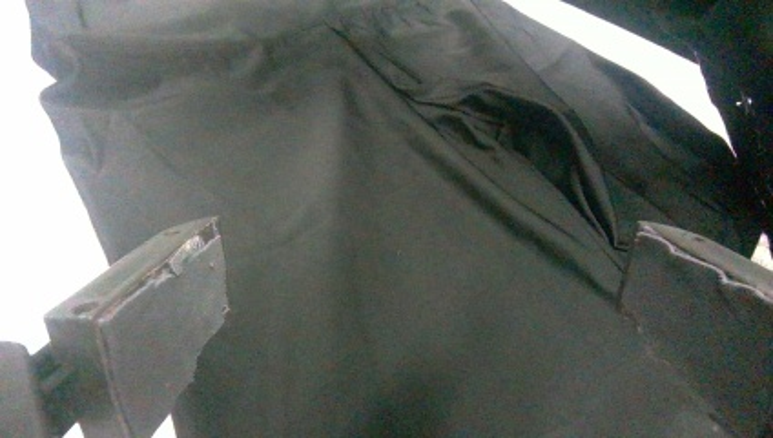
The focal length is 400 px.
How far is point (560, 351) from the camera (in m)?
0.162
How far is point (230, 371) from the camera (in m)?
0.138
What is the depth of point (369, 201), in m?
0.194
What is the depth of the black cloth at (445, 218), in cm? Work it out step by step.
Actual span ~ 34.3 cm
Endpoints: (92, 218), (750, 218)
Span in pixels = 750 - 92 = 658 px
Depth = focal length * actual span / span in pixels = 400 * 34.3 / 658 = 20.9 cm
